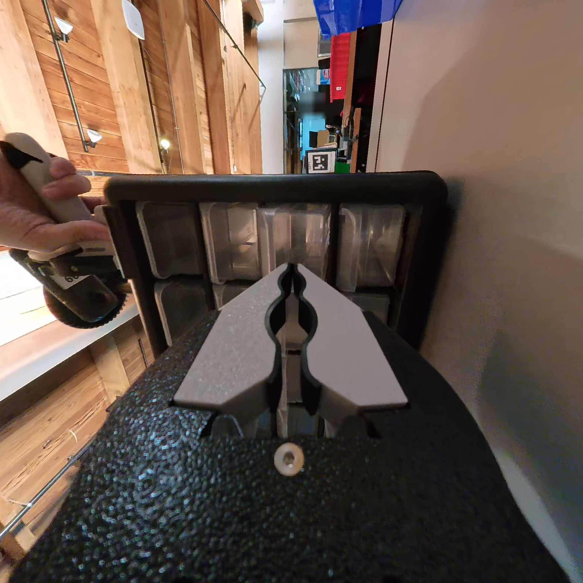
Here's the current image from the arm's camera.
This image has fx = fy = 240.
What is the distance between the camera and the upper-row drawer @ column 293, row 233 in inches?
6 inches.
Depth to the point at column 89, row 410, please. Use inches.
112 inches.
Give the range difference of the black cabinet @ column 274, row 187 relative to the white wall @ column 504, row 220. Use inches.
2 inches.
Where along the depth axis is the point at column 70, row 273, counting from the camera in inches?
9 inches.
